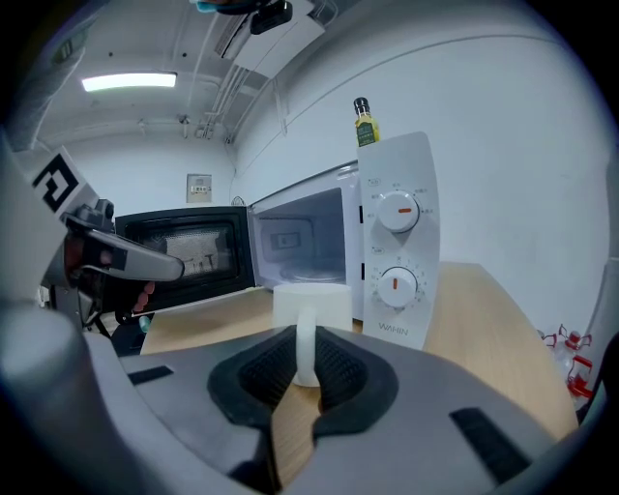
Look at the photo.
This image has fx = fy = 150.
the spot at (197, 288) to the spot at (384, 268) straight line (meters) ... 0.407
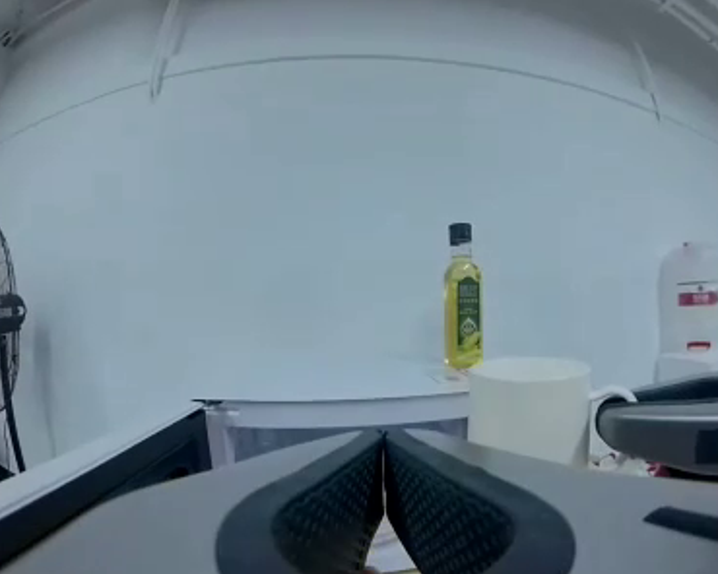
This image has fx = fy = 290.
the spot at (424, 520) to the spot at (458, 472) straight line (meters) ... 0.023
